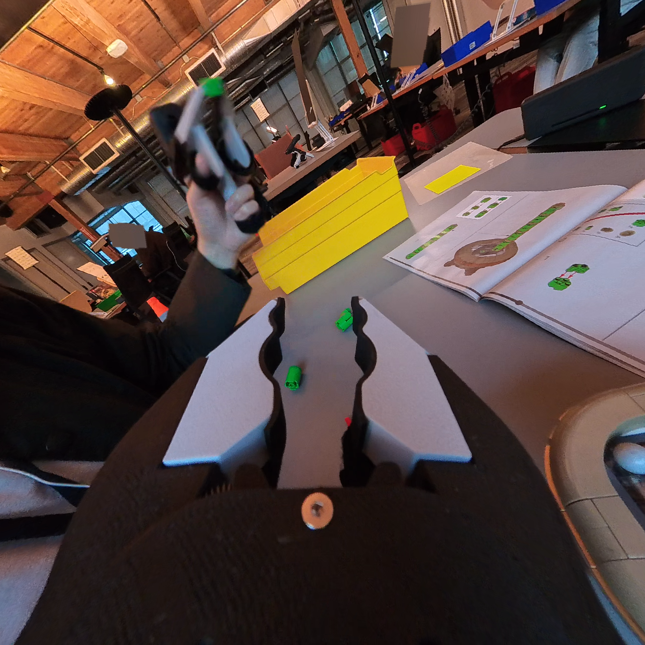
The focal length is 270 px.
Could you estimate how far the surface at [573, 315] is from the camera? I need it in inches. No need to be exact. approximately 8 in
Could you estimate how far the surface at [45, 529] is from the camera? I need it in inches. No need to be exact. approximately 8 in
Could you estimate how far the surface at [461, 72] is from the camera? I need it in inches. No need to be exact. approximately 87 in
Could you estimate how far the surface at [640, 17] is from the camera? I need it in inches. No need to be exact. approximately 61 in
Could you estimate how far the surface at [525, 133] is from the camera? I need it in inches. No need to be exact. approximately 17 in
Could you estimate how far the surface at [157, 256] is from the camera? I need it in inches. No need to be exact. approximately 118 in
